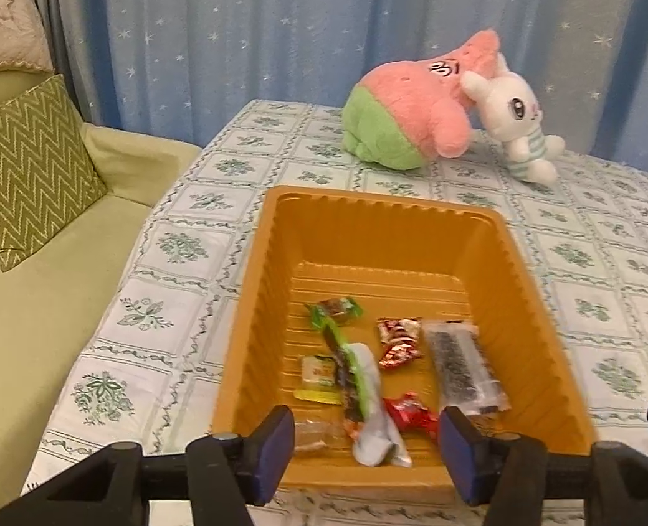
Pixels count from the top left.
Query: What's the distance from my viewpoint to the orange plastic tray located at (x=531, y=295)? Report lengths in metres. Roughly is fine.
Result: 0.32
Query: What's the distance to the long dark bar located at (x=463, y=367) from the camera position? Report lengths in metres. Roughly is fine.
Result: 0.31
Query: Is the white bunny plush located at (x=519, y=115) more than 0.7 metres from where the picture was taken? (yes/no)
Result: No
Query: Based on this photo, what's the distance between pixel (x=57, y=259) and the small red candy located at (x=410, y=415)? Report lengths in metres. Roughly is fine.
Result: 0.94
